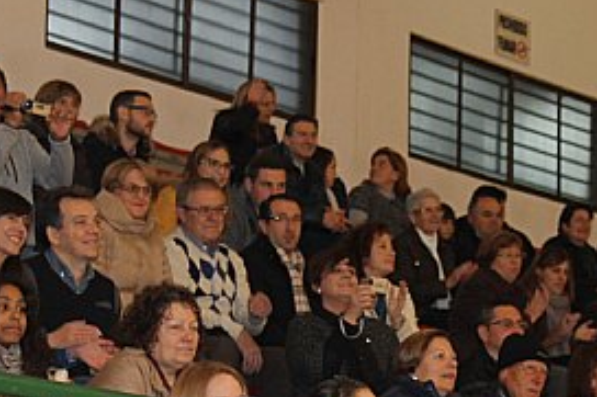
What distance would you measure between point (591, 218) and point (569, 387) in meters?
5.51

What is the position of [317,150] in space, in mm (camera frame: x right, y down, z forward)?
(104, -268, 12274)

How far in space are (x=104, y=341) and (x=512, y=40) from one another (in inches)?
319

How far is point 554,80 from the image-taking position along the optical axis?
16353 millimetres

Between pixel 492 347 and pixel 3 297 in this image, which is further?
pixel 492 347

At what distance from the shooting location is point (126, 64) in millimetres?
13065

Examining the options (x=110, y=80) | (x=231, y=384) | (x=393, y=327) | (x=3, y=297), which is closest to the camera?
(x=231, y=384)

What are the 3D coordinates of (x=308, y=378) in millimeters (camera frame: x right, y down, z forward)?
(42, 775, 9481)

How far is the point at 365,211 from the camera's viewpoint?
12521 mm

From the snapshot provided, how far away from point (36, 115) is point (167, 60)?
9.33ft

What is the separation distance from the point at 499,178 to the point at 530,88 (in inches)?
30.8

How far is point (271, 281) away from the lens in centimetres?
1041

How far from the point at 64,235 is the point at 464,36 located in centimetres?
722

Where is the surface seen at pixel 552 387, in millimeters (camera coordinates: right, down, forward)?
(1350, 1005, 11678)

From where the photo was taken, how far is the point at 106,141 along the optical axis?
11075mm

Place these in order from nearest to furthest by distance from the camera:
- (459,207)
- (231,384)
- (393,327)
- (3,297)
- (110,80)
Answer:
(231,384) < (3,297) < (393,327) < (110,80) < (459,207)

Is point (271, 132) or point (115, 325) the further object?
point (271, 132)

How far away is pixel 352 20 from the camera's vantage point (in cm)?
1456

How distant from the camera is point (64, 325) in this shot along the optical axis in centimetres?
837

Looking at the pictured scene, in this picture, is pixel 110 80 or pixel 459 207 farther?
pixel 459 207

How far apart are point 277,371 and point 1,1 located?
352 cm

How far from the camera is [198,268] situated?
982 cm

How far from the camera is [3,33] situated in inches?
481
